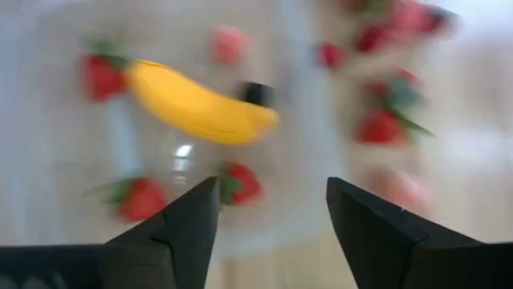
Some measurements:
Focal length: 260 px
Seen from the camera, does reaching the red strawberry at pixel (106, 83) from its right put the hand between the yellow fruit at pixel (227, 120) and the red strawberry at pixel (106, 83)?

yes

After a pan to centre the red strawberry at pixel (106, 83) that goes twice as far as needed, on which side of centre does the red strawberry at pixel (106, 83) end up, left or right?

right

